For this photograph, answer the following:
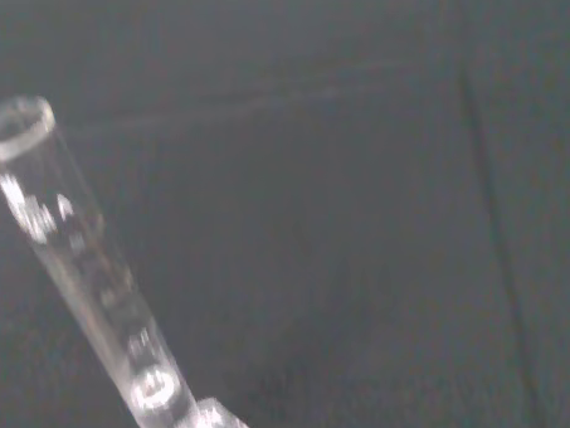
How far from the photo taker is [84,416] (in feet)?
1.315

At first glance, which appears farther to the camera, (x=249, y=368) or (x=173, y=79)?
(x=173, y=79)

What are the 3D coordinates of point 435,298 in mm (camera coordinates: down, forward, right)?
(44, 408, 79)

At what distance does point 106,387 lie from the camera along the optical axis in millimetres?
411

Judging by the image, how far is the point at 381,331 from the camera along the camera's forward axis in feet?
1.313

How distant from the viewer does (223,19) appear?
699 mm

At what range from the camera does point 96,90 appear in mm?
655

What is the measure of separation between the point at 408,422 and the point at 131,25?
507 millimetres

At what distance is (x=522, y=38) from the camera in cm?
56.7

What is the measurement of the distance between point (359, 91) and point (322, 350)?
233 millimetres

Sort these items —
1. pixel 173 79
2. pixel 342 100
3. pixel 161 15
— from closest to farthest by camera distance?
1. pixel 342 100
2. pixel 173 79
3. pixel 161 15

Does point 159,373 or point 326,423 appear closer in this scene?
point 159,373

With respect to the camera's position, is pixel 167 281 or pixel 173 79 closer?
pixel 167 281

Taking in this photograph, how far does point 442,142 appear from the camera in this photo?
50.0cm

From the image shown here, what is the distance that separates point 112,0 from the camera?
2.587ft

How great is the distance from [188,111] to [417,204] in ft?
0.714

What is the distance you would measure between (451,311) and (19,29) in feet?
1.899

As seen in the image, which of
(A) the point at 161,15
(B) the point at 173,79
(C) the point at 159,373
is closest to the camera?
(C) the point at 159,373

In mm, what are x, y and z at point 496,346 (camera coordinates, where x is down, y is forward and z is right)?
(64, 380, 102)

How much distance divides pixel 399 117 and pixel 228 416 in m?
0.249

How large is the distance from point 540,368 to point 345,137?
0.712 feet

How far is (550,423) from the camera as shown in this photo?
34.6 centimetres

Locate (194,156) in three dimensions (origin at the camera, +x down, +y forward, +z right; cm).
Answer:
(-4.1, 55.0, -6.5)
